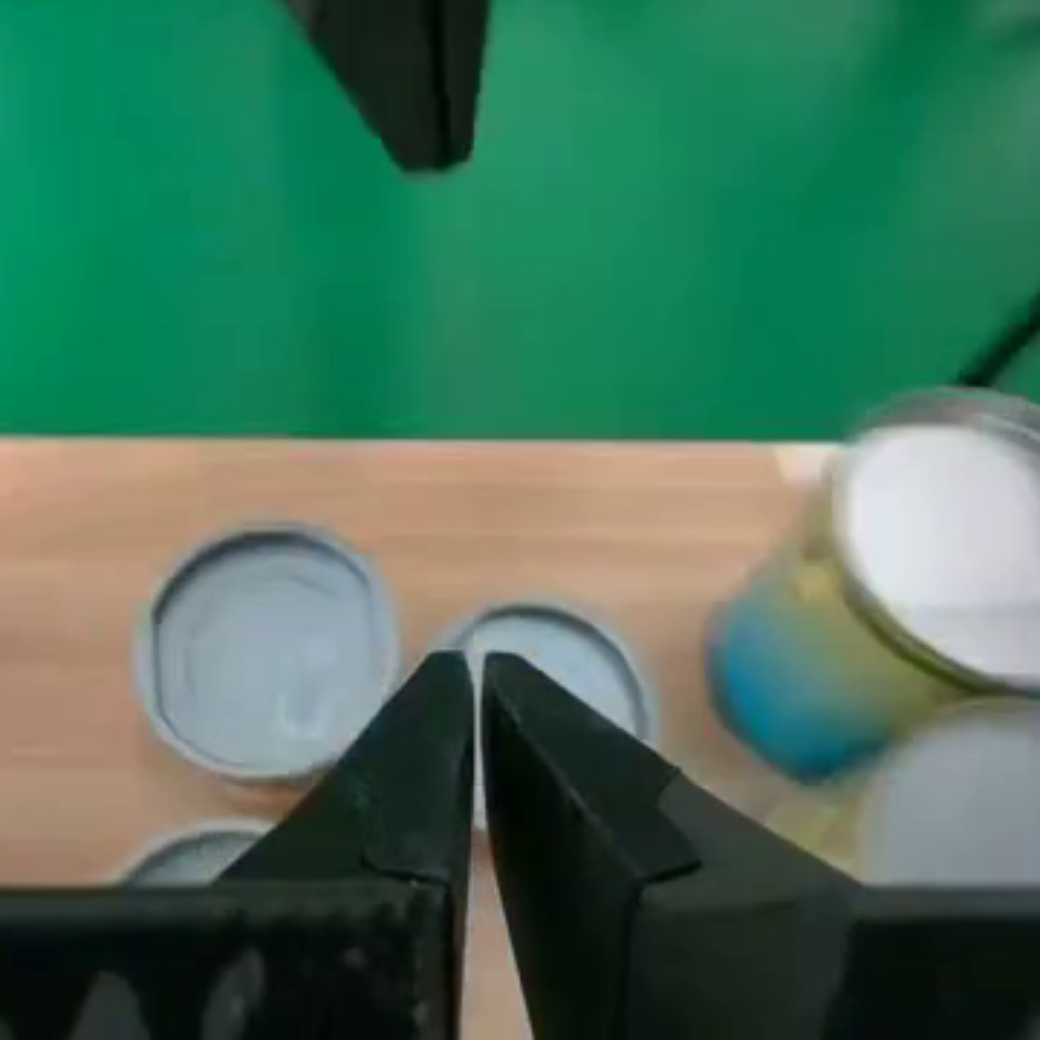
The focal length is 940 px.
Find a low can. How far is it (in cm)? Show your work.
Position in the image: (975, 573)
Opposite edges: (884, 411), (971, 695)
Apparent span = sqrt((971 - 884)^2 + (695 - 411)^2) = 297 px
Real span: about 6.3 cm
Distance = focal length * real span / apparent span = 940 * 6.3 / 297 = 19.9 cm
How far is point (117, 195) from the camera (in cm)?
42.4
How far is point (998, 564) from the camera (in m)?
0.192
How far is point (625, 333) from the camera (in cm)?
38.7
